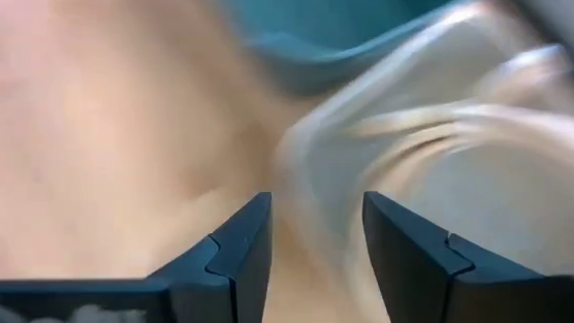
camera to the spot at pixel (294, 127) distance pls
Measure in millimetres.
About 222 mm.
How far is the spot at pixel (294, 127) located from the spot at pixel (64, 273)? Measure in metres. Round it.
About 0.16 m.
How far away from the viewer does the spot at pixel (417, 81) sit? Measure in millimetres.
About 163 mm.
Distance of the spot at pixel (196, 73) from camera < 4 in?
No.
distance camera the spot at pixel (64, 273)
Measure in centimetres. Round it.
About 19 cm.
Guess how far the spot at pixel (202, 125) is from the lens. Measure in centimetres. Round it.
About 21 cm.
